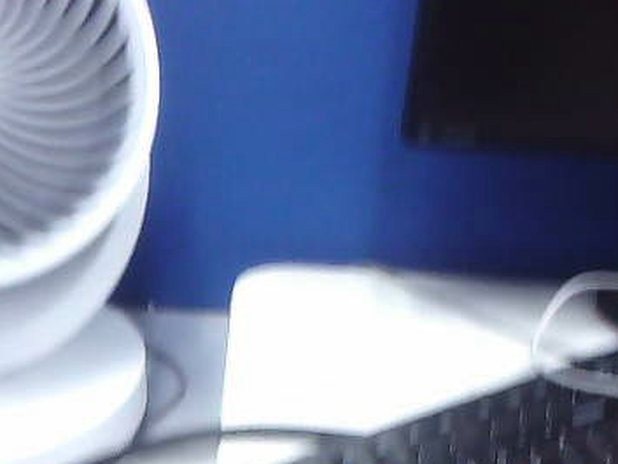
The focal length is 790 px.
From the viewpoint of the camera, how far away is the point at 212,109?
1.905 ft

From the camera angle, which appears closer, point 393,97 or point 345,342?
point 345,342

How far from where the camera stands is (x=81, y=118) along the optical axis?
394 mm

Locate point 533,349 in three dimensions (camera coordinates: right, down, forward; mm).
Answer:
(141, 74, 498)

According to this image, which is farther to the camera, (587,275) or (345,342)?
(587,275)

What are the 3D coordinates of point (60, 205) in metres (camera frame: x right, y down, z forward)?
(-0.121, -0.013, 0.386)

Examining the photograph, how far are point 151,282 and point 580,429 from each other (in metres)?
0.368

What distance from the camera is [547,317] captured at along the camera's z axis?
1.774 feet

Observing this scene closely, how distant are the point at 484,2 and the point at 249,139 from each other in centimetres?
21.4

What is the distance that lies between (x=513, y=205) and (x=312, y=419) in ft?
0.890

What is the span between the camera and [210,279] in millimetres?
634

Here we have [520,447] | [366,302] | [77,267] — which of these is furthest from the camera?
[366,302]

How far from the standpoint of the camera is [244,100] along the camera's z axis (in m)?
0.578

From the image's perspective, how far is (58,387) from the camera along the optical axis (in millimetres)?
445

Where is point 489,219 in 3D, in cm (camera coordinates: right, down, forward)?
(13.7, -0.9, 60.9)

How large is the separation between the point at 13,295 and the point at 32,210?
77mm

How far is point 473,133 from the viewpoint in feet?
1.526

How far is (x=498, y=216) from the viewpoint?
60.8 cm

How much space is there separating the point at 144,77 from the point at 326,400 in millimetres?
193

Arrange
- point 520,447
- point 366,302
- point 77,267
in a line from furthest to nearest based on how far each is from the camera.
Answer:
point 366,302 > point 77,267 > point 520,447

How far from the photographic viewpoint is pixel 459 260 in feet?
2.039

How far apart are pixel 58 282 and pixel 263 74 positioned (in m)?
0.217

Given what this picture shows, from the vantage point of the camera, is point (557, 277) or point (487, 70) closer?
point (487, 70)
